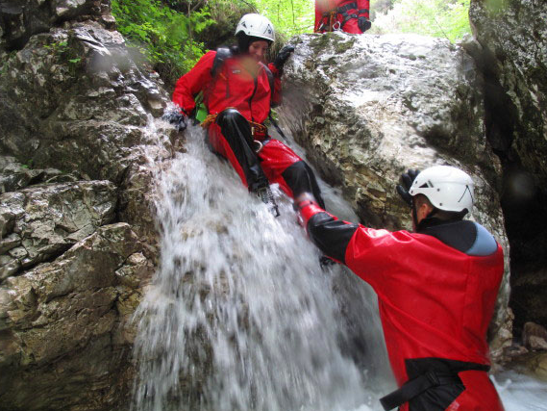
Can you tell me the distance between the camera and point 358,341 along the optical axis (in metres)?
3.98

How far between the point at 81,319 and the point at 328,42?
493 centimetres

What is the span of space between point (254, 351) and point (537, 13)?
193 inches

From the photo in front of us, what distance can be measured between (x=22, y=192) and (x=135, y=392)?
7.77 feet

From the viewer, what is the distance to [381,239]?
244 cm

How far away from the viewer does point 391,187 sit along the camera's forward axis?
373cm

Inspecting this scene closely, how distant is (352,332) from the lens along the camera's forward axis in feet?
13.0

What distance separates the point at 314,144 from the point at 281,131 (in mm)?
1143

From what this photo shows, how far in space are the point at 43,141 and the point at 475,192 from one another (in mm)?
5321

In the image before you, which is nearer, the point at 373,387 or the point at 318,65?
the point at 373,387

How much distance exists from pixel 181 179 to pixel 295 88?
91.1 inches

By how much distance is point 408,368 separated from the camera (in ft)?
7.36

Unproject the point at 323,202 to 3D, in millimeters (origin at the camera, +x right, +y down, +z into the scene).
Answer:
(633, -37, 4170)

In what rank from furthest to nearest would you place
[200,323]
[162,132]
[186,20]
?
[186,20] > [162,132] > [200,323]

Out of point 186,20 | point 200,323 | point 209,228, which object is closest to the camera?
point 200,323

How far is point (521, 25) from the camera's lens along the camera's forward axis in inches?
152

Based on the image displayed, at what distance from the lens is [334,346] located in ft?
12.3

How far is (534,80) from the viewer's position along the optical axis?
383cm

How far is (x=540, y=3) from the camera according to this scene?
3.68 metres

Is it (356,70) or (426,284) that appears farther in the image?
(356,70)

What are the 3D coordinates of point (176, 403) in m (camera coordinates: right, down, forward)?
(-0.97, 1.97, 3.35)

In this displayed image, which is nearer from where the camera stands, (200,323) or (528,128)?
(200,323)

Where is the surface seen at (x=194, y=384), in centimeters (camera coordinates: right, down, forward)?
(-78, 177, 332)
